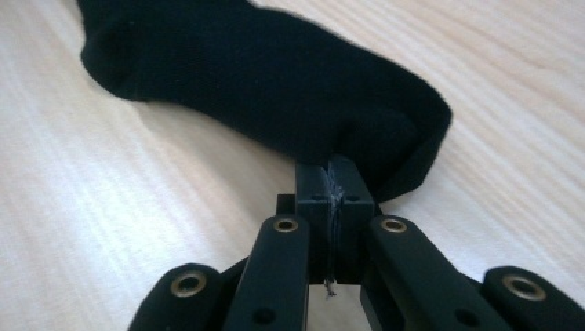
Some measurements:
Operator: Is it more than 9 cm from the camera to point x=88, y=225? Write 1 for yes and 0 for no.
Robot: 1
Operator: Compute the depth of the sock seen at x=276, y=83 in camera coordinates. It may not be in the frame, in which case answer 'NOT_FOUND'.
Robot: around 11.1 cm
